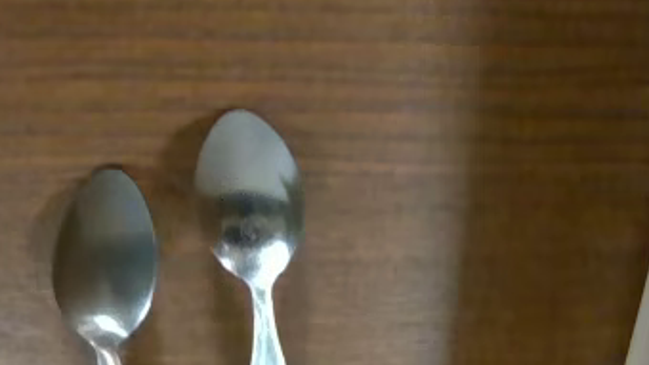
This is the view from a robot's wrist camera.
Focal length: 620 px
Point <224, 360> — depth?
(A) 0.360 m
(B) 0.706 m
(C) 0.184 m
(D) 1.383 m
C

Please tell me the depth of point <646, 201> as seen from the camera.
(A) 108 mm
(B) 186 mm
B

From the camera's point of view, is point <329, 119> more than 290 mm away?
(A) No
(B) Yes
A

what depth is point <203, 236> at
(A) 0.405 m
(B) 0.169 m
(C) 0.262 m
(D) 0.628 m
B

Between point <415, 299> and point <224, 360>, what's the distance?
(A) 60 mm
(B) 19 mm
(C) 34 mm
A

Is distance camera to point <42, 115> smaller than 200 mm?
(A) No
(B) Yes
B

